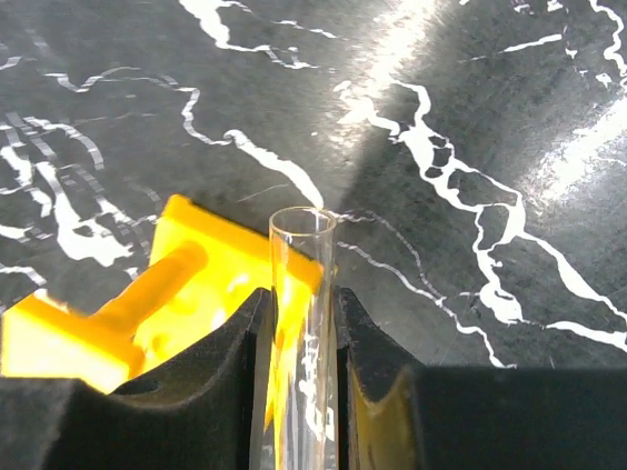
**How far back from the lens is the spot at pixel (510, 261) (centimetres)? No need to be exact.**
18 centimetres

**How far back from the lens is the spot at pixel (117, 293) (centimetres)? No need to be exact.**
25 centimetres

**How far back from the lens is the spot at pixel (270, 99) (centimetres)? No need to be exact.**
19 centimetres

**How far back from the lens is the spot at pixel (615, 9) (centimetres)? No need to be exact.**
15 centimetres

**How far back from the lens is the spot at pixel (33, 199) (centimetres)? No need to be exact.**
24 centimetres

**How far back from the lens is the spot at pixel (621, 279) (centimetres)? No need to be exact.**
18 centimetres

